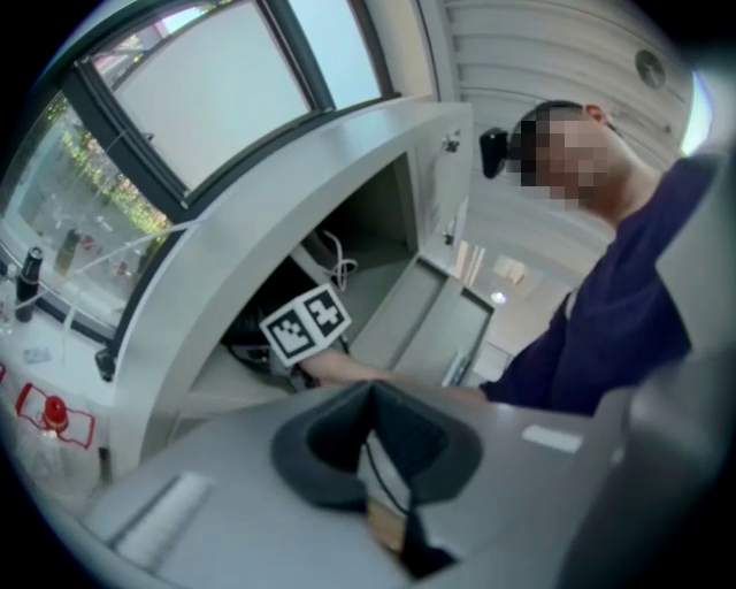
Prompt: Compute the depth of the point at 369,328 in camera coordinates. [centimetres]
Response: 36.3

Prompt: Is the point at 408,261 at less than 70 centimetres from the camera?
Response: yes

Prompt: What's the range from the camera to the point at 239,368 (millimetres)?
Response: 250

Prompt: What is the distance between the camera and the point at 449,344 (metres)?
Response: 0.359

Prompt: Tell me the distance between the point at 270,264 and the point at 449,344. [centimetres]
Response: 37.0

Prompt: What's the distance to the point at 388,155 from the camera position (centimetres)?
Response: 19.5

